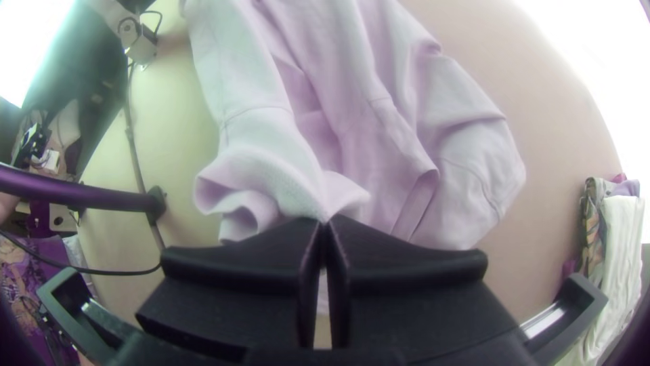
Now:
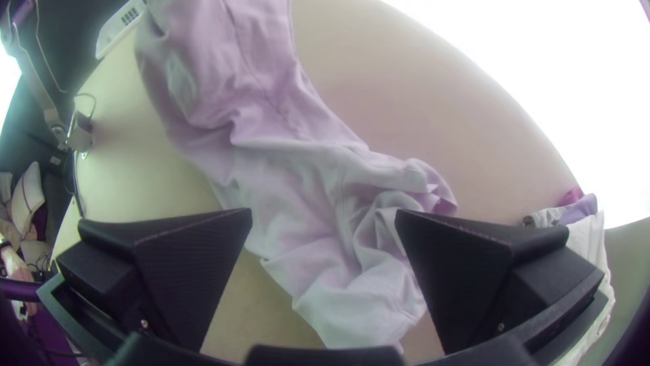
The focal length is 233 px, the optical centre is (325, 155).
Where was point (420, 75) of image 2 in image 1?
[507, 31]
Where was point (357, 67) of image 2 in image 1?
[455, 10]
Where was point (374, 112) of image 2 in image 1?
[472, 48]
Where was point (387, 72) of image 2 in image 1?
[480, 20]
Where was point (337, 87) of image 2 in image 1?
[439, 21]
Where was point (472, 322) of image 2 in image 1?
on the gripper
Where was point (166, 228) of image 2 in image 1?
on the gripper
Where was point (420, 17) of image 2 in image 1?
out of view
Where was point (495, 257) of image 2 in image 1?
on the gripper
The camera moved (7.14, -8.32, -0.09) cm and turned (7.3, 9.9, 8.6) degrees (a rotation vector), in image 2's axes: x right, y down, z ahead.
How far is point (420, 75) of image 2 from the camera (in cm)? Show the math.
Same point in image 1: (507, 31)
Lens distortion: too large to triangulate
Estimated depth ≈ 32.4 cm
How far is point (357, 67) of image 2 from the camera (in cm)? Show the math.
Same point in image 1: (455, 10)
Lens distortion: too large to triangulate
Estimated depth ≈ 33.0 cm
